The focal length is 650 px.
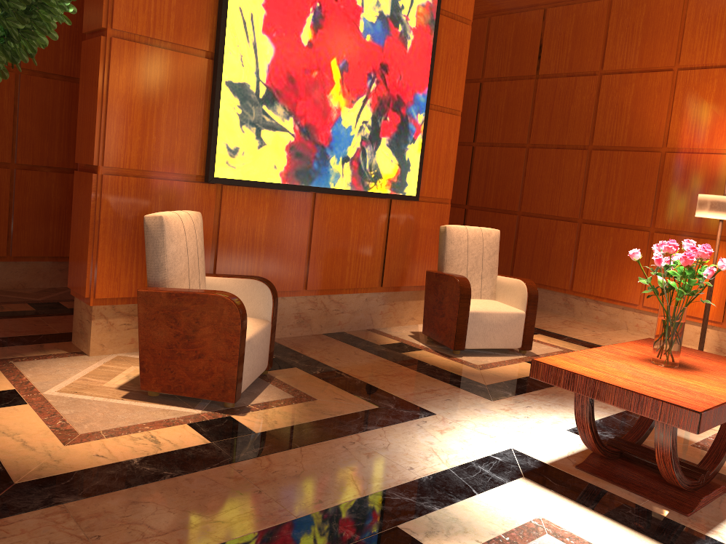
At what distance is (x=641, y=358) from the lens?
311 centimetres

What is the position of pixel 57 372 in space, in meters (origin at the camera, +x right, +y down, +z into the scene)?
(-1.72, 0.56, 3.65)

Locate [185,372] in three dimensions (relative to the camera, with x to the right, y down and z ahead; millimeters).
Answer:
(-913, 514, 3337)

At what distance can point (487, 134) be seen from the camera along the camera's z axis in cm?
798

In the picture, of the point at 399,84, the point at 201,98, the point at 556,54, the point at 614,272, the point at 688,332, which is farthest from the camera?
the point at 556,54

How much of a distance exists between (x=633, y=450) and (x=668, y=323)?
0.64 m

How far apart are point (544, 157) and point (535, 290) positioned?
277cm

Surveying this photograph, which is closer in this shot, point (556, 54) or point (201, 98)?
point (201, 98)

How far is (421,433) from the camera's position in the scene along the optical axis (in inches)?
131

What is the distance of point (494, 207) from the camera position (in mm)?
7923

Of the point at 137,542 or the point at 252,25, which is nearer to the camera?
the point at 137,542

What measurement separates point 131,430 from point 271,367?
128cm

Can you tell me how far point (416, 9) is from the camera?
5.13 metres

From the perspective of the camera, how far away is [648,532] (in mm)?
2549

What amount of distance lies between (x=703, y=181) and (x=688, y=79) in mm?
1008

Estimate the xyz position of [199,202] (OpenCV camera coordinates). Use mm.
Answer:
(-1083, -460, 4250)

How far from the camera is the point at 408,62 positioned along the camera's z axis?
204 inches

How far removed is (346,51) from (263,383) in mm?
2523

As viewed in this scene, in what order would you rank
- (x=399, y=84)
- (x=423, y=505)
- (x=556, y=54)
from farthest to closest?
(x=556, y=54)
(x=399, y=84)
(x=423, y=505)

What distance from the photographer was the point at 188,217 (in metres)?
3.66

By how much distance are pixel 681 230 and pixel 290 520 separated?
5.32 m

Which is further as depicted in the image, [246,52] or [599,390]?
[246,52]

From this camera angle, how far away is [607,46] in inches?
267
